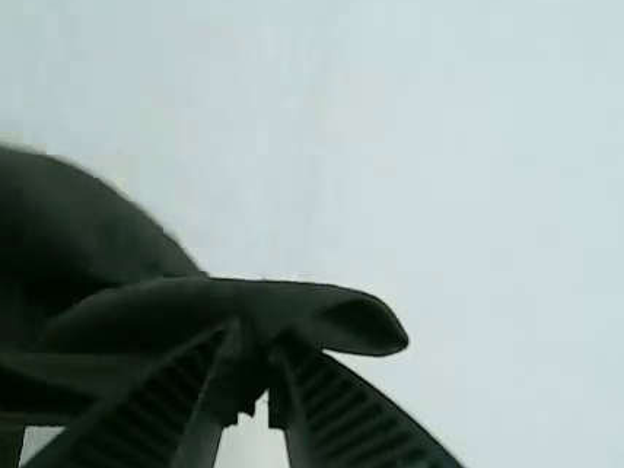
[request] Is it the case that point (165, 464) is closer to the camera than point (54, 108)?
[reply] Yes
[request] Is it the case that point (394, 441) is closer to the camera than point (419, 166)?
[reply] Yes
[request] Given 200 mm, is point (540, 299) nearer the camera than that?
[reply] No
